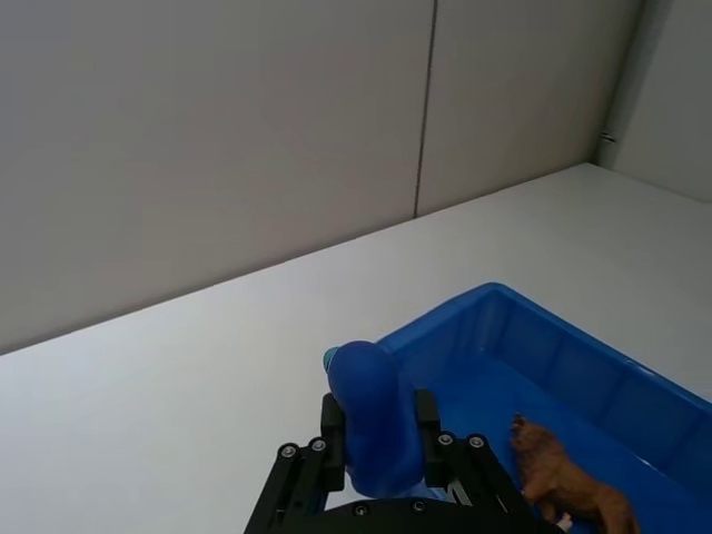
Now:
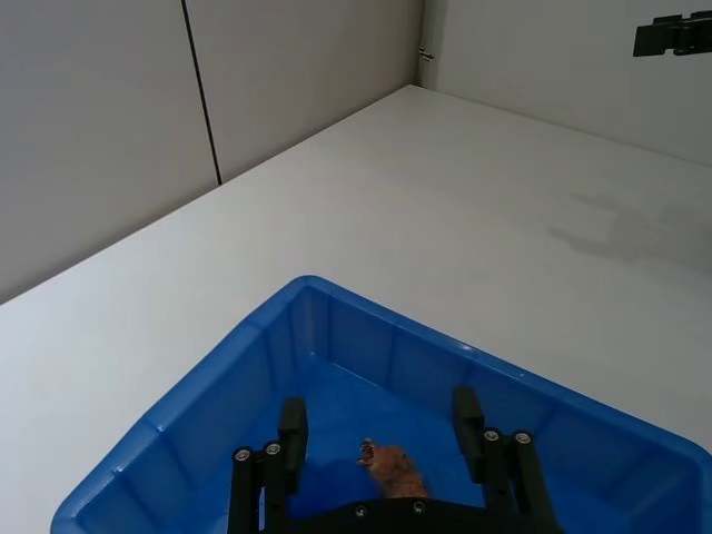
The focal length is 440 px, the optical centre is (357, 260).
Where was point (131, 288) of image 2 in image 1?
[349, 275]
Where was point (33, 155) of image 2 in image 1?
[313, 171]
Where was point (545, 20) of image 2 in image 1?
out of view
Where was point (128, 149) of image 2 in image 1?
[365, 177]
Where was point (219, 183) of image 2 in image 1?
[414, 216]
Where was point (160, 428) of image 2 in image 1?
[394, 349]
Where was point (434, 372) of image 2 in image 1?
[589, 375]
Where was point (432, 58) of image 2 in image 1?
[614, 141]
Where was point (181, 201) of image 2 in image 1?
[386, 224]
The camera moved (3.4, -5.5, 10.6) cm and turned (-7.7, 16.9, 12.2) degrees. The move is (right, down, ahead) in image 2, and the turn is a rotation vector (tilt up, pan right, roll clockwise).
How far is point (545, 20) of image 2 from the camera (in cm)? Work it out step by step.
Match in image 1: out of view, so can't triangulate
Depth by eye: about 60.3 cm
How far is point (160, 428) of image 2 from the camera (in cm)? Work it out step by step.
Match in image 1: (394, 349)
Lens distortion: small
Without the rotation = (394, 349) rotated by (7.7, -16.9, -12.2) degrees = (276, 294)
Shift in y = 294 - 428 = -134 px
Pixels from centre = 294 - 260 = 34 px
Depth = (focal length * move down - pixels from centre * move ahead) / shift = (440 * (-5.5) - 34 * 10.6) / (-134) = (-2420 - 360.4) / (-134) = -2780.4 / (-134) = 20.7 cm
